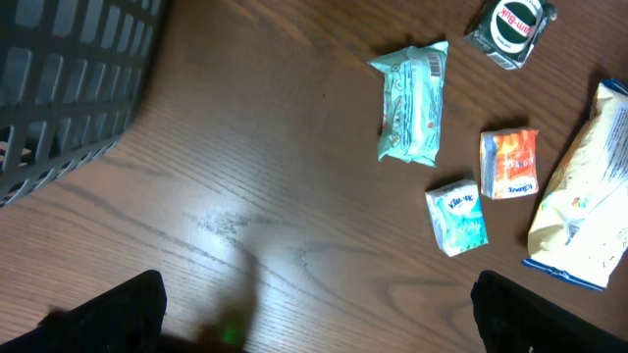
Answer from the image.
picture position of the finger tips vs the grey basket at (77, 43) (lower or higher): lower
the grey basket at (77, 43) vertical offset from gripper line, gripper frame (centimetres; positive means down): -6.2
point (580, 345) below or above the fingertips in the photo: below
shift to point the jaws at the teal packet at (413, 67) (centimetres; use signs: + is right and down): +9.1, -3.4
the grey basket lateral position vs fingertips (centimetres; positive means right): -12.8
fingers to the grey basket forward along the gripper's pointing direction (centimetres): 11.2
